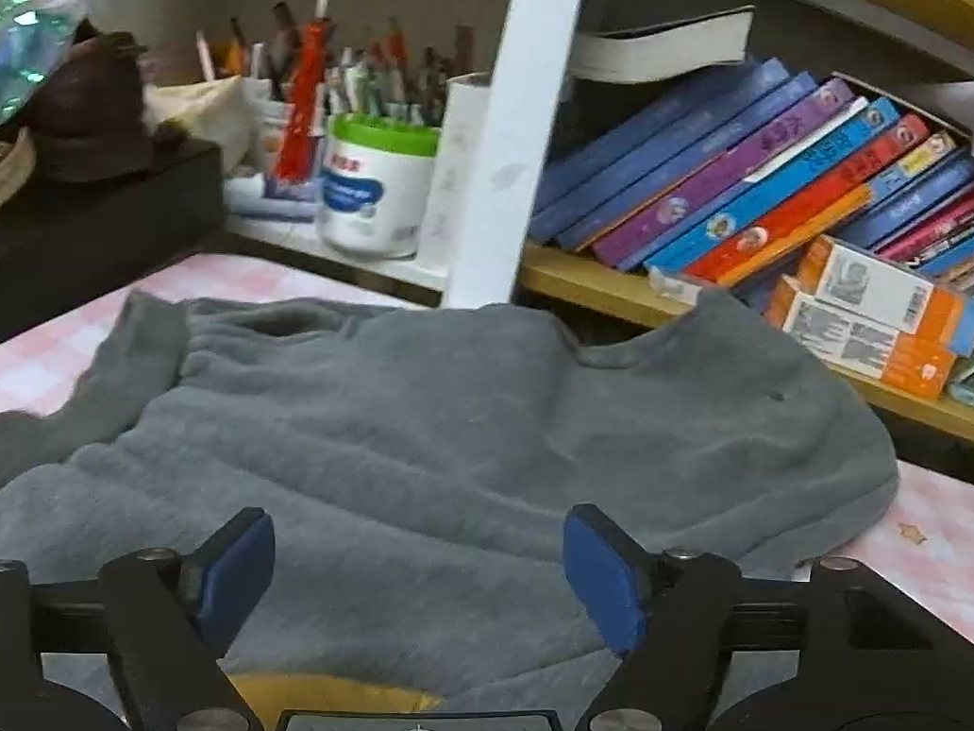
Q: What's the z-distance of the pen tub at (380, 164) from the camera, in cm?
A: 49.9 cm
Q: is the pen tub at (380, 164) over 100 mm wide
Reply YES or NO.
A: NO
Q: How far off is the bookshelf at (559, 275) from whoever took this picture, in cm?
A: 46.0 cm
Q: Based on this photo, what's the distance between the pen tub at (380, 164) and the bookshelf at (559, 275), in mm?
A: 152 mm
